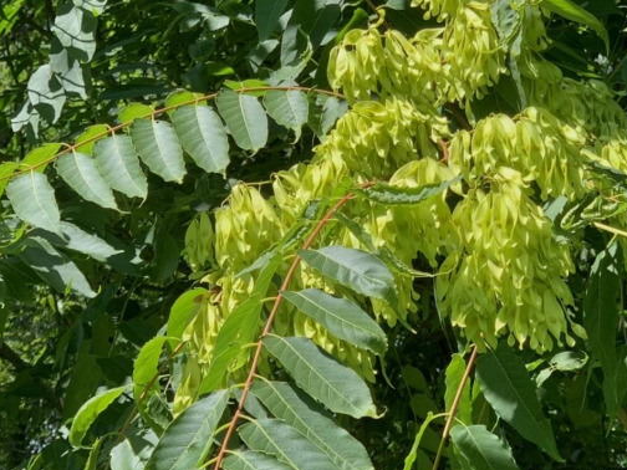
I'd like the distance from the camera to the twig at (151, 116).
=> 1.45m
I'd like the distance from the camera to the green leaflet at (603, 325).
=> 1.30m
I'd like the distance from the camera to the shaded leaf at (239, 328).
=> 1.18m
I'd like the distance from the camera to the sunlit leaf at (316, 428).
=> 1.16m
